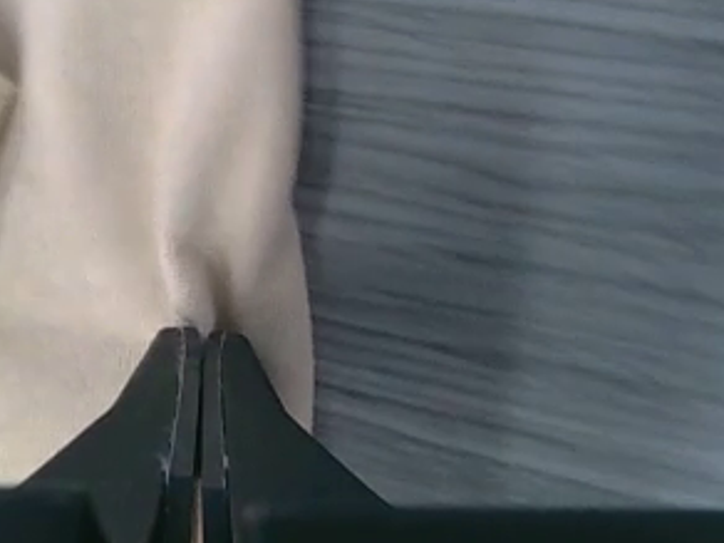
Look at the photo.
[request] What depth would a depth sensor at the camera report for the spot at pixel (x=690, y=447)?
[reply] about 0.133 m
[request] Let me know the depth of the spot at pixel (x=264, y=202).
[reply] about 0.137 m
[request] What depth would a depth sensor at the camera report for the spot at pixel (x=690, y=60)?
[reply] about 0.125 m
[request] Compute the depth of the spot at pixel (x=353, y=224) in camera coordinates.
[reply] about 0.139 m
